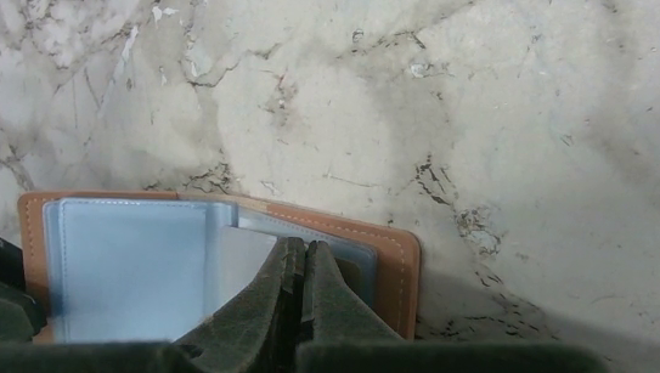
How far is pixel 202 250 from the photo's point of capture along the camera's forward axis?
7.50 inches

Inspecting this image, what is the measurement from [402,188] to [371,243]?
1.8cm

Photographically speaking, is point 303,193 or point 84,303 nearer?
point 303,193

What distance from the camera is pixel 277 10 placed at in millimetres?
168

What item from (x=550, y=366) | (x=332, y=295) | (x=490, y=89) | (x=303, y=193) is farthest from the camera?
(x=303, y=193)

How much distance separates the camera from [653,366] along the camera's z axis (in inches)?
4.04

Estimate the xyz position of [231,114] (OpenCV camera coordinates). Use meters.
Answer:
(-0.035, -0.026, 0.189)

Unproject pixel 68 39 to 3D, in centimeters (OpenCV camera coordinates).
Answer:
(-14.2, -8.0, 28.4)

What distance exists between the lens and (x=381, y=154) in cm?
14.4

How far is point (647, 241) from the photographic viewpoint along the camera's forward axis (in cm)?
10.2

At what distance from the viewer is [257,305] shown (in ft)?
0.316

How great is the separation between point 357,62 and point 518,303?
0.076 m

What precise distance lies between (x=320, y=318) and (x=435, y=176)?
0.191ft

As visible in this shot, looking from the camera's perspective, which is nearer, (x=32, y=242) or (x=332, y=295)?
(x=332, y=295)

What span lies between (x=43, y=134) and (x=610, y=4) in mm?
321

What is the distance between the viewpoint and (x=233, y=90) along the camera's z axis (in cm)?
18.7

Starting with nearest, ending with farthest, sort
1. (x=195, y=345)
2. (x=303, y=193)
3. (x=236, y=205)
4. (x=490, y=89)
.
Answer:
(x=195, y=345) → (x=490, y=89) → (x=303, y=193) → (x=236, y=205)

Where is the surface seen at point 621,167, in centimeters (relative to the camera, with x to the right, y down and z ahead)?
(5.8, -0.4, 10.4)

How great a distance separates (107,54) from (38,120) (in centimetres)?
10.6

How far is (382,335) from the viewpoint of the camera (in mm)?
82

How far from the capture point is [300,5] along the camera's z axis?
0.161 metres

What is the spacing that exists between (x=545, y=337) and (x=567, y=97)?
5.3cm

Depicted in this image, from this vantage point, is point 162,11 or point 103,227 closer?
point 103,227
